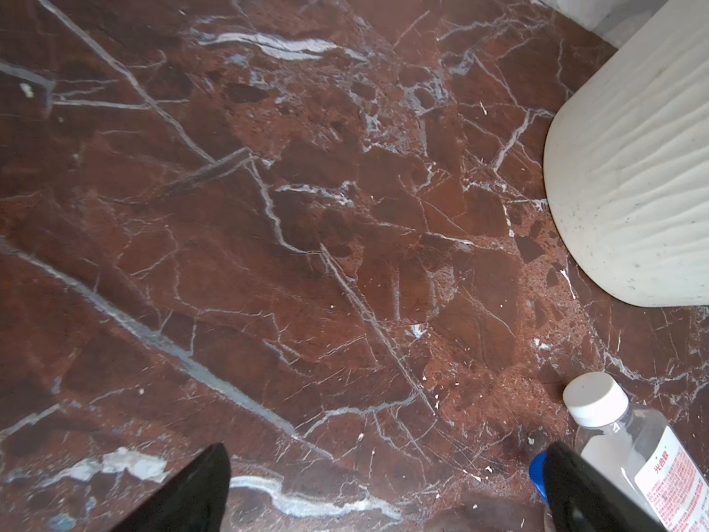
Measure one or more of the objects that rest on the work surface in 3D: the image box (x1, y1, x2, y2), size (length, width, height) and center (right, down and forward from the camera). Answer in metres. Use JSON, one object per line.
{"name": "white plastic object", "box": [563, 372, 629, 427], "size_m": [0.039, 0.022, 0.043], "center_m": [0.179, 0.096, 0.225]}

